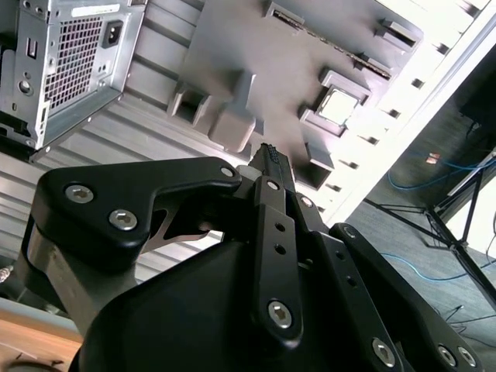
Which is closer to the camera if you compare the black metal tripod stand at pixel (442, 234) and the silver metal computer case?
silver metal computer case
